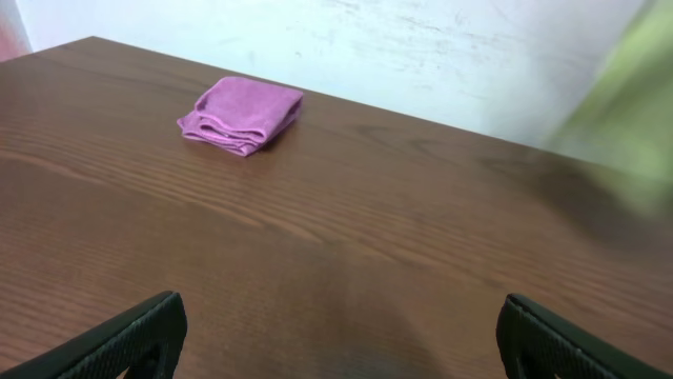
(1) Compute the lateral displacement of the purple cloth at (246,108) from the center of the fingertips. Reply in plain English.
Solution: From here, 12.0 centimetres left.
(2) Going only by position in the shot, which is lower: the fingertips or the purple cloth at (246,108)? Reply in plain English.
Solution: The fingertips are lower in the shot.
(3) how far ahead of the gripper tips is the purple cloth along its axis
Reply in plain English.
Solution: Close to 37.3 centimetres.
